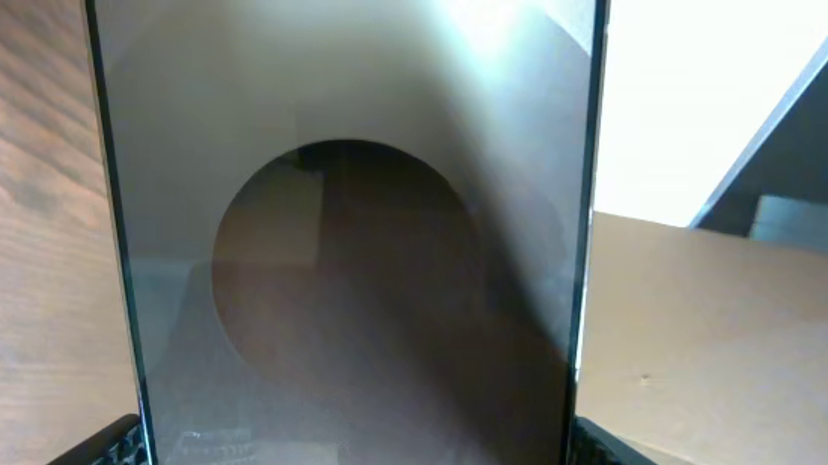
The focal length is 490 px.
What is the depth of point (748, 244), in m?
0.868
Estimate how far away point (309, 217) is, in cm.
8.6
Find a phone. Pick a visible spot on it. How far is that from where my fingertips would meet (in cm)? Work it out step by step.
Where the fingertips would meet: at (351, 444), depth ≈ 9.5 cm
Phone: at (350, 137), depth ≈ 8.3 cm
Ahead = object depth - fingertip depth = 8.3 - 9.5 = -1.2 cm
Right of the fingertips ≈ 0.0 cm
Down from the fingertips ≈ -5.6 cm
Total distance = √(ahead² + right² + down²) = √((-1.2)² + 0.0² + (-5.6)²) = 5.7 cm
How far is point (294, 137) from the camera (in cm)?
8.3
